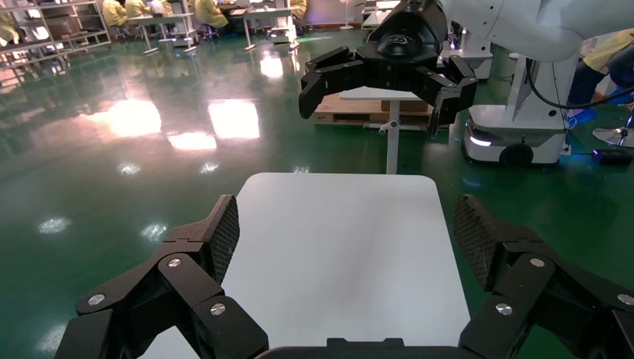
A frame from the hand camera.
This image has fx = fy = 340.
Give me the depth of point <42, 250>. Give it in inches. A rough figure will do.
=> 69 inches
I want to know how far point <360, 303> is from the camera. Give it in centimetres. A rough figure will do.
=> 63 centimetres
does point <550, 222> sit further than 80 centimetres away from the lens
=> yes
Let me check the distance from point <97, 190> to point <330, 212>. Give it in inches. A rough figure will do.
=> 78 inches
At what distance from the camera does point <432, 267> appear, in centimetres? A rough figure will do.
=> 71 centimetres
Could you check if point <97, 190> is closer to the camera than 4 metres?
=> yes
